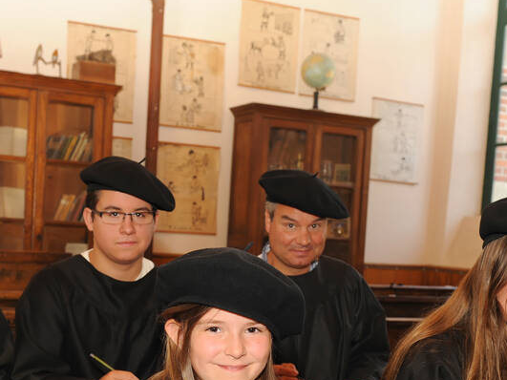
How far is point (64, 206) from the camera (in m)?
7.395
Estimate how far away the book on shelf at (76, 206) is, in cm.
741.4
